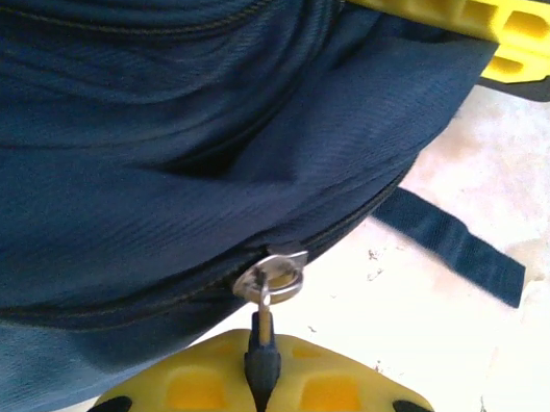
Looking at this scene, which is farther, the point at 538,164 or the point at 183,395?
the point at 538,164

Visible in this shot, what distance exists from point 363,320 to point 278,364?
124 mm

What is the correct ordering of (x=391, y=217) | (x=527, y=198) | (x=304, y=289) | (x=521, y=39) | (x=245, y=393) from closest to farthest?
(x=245, y=393)
(x=521, y=39)
(x=304, y=289)
(x=391, y=217)
(x=527, y=198)

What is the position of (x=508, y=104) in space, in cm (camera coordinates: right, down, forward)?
(14.3, -6.2, 25.5)

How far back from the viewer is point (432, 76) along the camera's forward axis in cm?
8.9

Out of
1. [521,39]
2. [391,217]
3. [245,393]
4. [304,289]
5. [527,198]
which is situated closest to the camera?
[245,393]

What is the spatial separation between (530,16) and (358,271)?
4.91 inches

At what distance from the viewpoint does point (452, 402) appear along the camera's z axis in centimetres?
19.9

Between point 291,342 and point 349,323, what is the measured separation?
10.8 cm

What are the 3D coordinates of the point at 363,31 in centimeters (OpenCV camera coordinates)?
(2.2, -4.4, 10.4)

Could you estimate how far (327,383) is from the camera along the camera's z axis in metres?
0.07

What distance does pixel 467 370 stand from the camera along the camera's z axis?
8.11 inches

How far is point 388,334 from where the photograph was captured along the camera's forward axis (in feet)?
0.63

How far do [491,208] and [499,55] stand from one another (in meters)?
0.15

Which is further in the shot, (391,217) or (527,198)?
(527,198)

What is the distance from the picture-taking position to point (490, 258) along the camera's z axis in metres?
0.23

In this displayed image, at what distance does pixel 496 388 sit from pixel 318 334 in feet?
0.35

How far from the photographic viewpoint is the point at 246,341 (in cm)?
8.4

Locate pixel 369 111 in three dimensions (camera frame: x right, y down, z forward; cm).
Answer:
(1.9, -1.9, 8.2)

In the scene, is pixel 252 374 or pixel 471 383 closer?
pixel 252 374

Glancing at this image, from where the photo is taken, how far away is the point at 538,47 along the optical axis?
0.323ft

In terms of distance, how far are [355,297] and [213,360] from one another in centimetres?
12.4

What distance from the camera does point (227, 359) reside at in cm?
7.7
